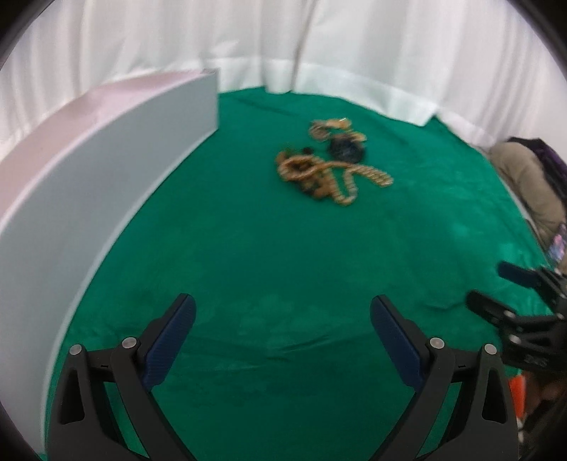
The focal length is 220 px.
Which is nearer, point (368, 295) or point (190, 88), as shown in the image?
point (368, 295)

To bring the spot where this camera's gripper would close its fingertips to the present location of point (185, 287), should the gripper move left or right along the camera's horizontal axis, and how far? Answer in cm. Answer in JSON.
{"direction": "left", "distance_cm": 7.2}

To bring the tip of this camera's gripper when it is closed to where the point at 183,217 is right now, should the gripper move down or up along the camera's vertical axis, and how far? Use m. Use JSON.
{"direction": "up", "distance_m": 0.051}

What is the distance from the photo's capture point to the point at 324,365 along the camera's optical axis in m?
0.126

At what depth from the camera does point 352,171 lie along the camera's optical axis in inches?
10.64

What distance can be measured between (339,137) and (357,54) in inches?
15.31

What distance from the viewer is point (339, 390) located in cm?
11.5

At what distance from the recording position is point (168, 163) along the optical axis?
0.211m

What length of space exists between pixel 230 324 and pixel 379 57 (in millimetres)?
653

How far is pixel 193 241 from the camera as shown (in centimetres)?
17.7

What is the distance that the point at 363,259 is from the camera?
18.7 cm

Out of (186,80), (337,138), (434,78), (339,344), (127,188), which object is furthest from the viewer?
(434,78)

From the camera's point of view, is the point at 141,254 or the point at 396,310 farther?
the point at 141,254

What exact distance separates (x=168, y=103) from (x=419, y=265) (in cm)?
29.7

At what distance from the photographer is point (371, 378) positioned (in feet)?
0.395

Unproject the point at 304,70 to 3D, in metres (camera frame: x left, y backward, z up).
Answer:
(-0.054, -0.439, 0.413)

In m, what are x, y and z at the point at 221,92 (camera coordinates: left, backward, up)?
(0.148, -0.434, 0.342)

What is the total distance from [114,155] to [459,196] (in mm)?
471

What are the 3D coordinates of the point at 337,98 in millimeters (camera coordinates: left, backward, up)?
(-145, -487, 361)

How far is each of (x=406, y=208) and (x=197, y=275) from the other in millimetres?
245

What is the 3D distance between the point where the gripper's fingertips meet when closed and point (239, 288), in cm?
4.1

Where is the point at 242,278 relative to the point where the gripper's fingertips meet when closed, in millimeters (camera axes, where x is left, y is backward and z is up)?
(30, -31, 2)

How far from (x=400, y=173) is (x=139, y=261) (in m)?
0.350

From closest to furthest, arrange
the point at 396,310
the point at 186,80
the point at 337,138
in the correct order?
the point at 396,310 → the point at 186,80 → the point at 337,138

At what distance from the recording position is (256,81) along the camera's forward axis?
0.471m

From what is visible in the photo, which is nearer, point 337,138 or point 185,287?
point 185,287

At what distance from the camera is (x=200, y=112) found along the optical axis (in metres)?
0.234
